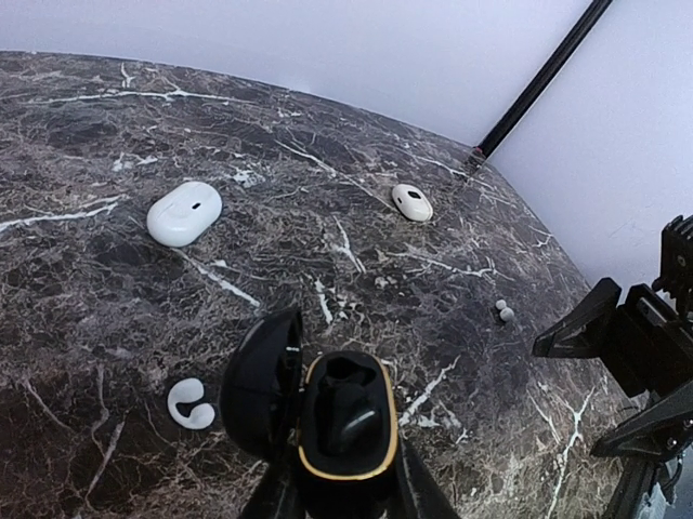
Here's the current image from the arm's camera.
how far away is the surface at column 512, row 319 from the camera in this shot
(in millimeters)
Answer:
About 406 mm.
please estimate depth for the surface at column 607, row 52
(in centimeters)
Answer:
About 63.7 cm.
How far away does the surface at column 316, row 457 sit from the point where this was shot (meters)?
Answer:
About 0.068 m.
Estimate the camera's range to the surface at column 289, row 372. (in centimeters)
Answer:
About 8.7 cm.
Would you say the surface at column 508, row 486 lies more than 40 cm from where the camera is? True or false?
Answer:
False.
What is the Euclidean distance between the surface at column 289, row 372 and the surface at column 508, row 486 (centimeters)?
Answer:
About 26.4 cm.
